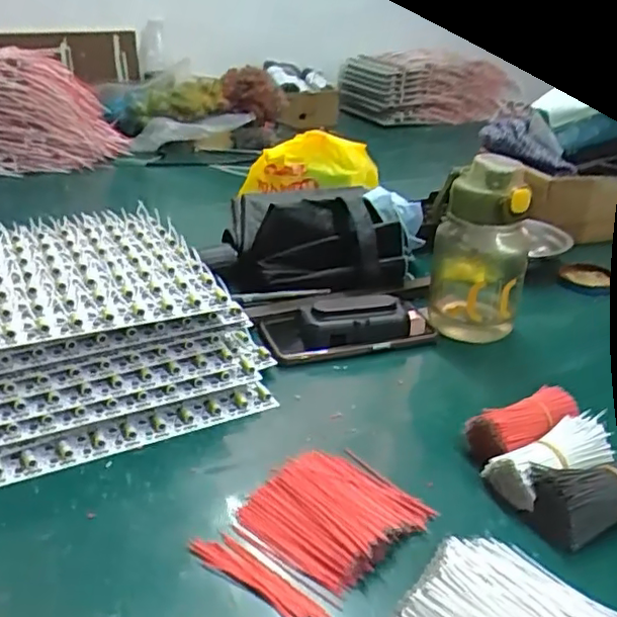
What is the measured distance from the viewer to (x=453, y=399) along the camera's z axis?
1.788 ft

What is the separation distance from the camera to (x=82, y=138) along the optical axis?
3.604ft

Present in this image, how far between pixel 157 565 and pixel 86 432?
13.3cm

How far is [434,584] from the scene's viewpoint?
0.340 metres

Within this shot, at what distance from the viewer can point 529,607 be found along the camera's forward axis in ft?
1.086

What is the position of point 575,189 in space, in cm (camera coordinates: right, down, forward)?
(33.3, -14.8, 78.6)

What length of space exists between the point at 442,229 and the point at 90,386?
353mm

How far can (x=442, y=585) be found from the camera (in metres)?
0.339

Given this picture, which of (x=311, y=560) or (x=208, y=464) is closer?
(x=311, y=560)

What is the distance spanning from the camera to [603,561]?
39.3 cm

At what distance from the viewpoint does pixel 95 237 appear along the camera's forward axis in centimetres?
62.9

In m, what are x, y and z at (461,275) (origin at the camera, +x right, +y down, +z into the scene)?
(0.175, -0.038, 0.721)

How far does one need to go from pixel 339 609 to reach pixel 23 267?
1.271 feet

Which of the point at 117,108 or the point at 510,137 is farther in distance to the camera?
the point at 117,108

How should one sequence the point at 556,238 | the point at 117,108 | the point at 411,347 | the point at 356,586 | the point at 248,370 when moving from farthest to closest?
the point at 117,108 > the point at 556,238 > the point at 411,347 > the point at 248,370 > the point at 356,586

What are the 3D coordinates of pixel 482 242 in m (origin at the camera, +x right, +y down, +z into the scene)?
(0.165, -0.063, 0.596)

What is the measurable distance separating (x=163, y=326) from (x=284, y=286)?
8.05 inches

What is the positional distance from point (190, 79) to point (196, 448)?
944 mm

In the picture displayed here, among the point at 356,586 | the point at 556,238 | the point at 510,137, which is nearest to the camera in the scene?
the point at 356,586

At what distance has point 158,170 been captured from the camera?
43.94 inches

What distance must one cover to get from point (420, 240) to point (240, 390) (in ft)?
1.121

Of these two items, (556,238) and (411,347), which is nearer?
(411,347)

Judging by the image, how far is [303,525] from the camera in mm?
384
